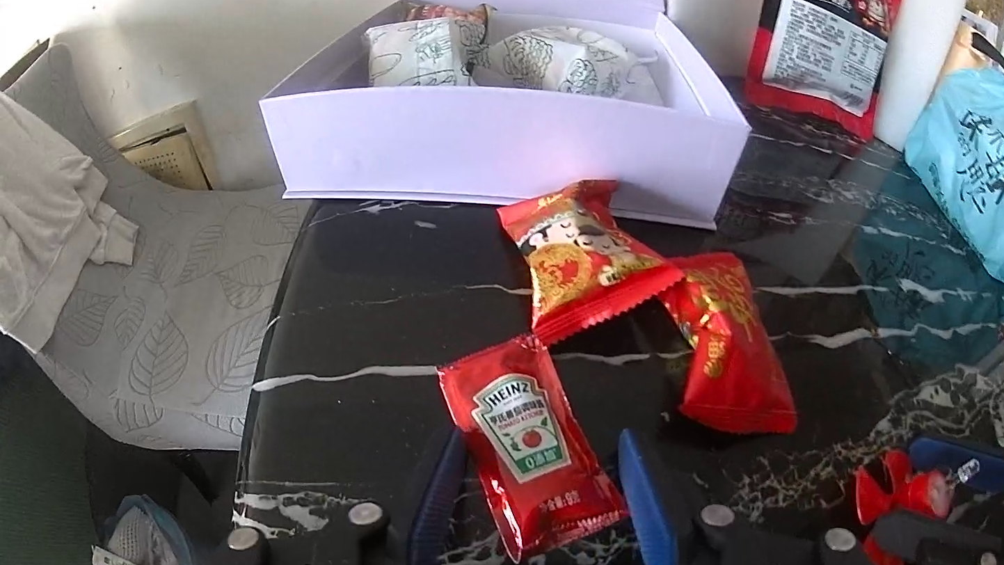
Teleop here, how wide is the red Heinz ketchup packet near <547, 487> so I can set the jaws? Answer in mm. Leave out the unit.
32
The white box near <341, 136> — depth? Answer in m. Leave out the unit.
0.164
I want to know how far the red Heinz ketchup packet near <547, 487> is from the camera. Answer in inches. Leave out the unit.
4.4
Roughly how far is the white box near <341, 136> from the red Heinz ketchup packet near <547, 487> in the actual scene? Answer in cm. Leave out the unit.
16.6
